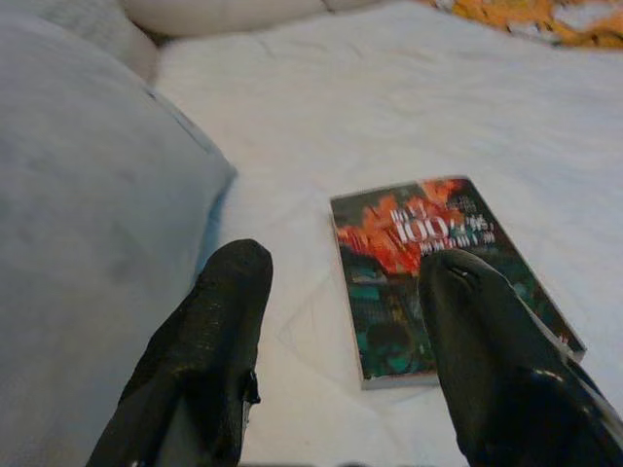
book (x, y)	(x=409, y=234)
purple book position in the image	Not found.
